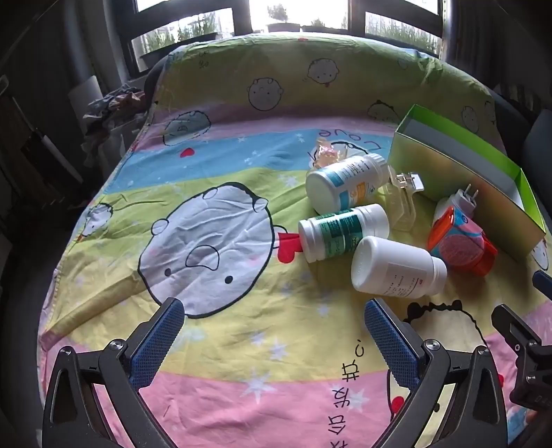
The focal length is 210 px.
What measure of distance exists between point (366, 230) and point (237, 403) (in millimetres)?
176

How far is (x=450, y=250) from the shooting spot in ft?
0.538

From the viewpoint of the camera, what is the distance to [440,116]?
28.8 cm

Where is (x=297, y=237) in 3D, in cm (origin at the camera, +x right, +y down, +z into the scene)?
(2.1, 1.4, 21.7)

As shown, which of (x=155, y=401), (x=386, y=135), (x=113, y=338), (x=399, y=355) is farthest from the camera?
(x=386, y=135)

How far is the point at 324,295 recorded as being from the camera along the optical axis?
175 millimetres

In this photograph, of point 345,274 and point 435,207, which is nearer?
point 345,274

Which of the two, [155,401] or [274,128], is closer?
[155,401]

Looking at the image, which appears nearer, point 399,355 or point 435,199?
point 399,355

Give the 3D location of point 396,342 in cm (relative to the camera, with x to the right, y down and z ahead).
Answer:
(5.1, 4.9, 7.0)

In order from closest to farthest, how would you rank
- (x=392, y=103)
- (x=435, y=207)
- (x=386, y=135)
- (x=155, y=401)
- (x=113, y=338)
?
(x=155, y=401) → (x=113, y=338) → (x=435, y=207) → (x=386, y=135) → (x=392, y=103)

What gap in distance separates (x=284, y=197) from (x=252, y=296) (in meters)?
0.123

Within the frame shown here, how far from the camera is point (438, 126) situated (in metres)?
0.303

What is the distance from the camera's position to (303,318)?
0.163 metres

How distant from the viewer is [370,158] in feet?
0.742

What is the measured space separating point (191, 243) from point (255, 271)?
0.075m

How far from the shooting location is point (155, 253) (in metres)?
0.199

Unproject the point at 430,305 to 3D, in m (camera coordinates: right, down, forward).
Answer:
(0.146, 0.075, 0.154)

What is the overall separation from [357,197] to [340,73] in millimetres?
374

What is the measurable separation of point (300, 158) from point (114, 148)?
49.9cm

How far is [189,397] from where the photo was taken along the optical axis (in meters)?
0.115

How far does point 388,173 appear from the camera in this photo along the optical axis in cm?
21.5

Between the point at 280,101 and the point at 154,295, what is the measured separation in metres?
0.432
